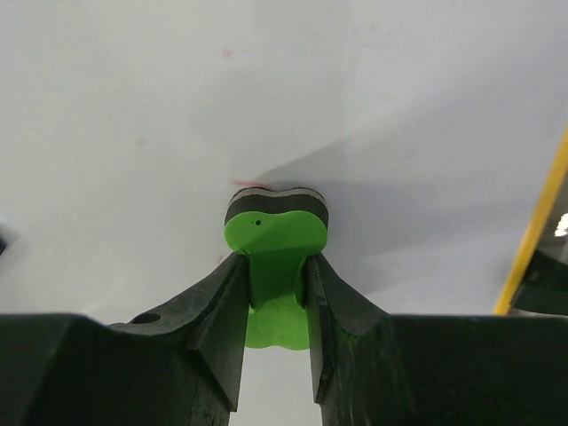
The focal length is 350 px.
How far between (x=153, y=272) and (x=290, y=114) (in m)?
0.10

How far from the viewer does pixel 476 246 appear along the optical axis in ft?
0.47

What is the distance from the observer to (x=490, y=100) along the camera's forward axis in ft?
0.40

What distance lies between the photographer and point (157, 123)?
13.7 centimetres

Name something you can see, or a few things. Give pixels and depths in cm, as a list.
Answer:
- eraser [276,232]: 11.7 cm

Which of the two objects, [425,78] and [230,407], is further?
[425,78]

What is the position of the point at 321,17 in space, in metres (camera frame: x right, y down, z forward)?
(0.010, -0.065, 0.117)

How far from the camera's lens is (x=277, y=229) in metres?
0.12

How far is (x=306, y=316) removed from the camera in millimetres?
132

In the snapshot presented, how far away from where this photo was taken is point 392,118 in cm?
13.0

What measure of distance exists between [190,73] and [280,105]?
0.04 metres

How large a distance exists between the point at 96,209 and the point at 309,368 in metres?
0.13

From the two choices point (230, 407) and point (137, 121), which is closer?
point (230, 407)

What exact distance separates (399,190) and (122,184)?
0.12m

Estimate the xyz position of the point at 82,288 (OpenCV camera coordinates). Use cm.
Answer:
(-10.7, 4.0, 17.7)

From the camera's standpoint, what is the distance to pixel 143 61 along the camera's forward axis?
127mm

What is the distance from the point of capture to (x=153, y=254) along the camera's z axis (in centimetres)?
16.5

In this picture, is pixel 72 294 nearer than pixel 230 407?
No
